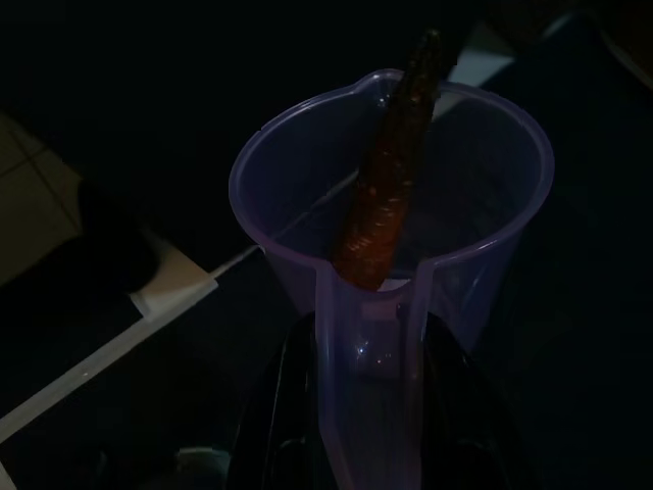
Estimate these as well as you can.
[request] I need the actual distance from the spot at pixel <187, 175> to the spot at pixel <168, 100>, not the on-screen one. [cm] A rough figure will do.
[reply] About 9 centimeters
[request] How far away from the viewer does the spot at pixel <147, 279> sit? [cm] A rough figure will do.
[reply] About 63 centimeters
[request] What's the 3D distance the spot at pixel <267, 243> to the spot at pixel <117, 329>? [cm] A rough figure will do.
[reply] About 61 centimeters
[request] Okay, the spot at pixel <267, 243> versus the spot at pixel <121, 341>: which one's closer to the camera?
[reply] The spot at pixel <267, 243>
